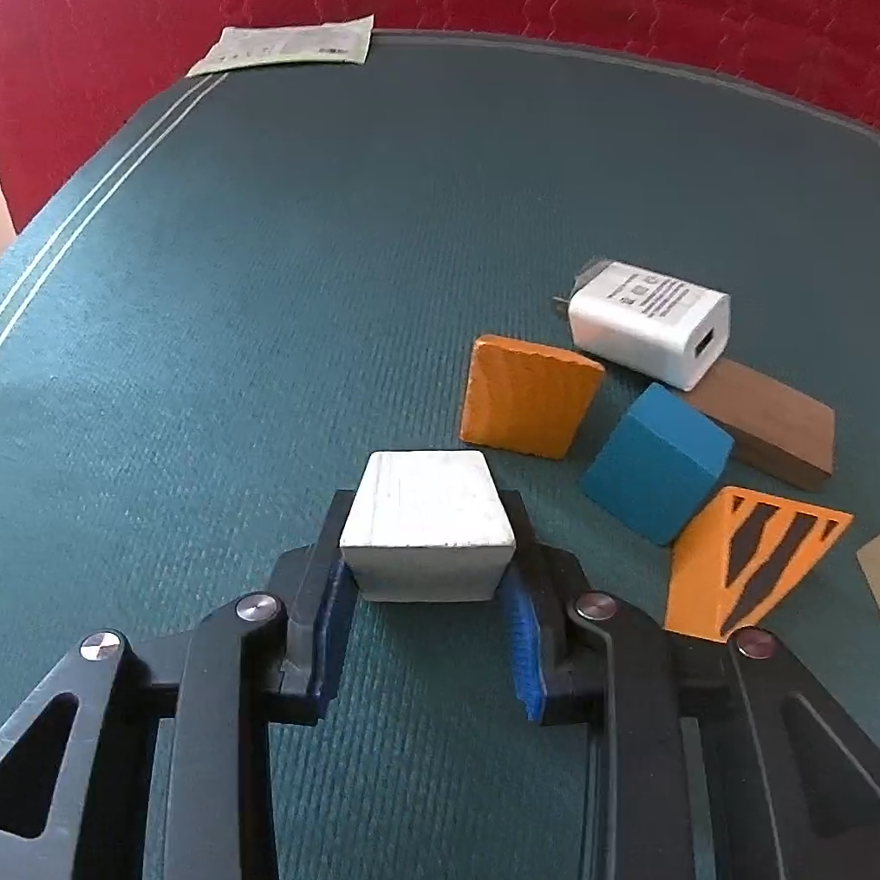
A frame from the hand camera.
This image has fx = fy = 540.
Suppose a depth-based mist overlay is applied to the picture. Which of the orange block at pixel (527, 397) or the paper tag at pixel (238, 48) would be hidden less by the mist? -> The orange block
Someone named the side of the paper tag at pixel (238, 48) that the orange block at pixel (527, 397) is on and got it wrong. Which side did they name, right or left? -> Left
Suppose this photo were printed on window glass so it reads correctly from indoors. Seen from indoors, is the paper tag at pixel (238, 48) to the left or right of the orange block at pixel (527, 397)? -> Left
